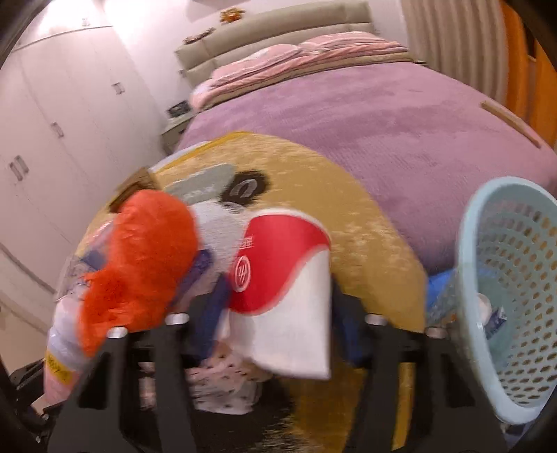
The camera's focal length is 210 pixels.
* **range to point (x=409, y=218):** 13.5 inches
* **point (x=368, y=174) → point (x=344, y=197) length:** 12.9 inches
* **estimated depth of point (x=385, y=306):** 4.2 inches
* **3D distance between point (x=241, y=47) and point (x=385, y=306):** 83.0 inches
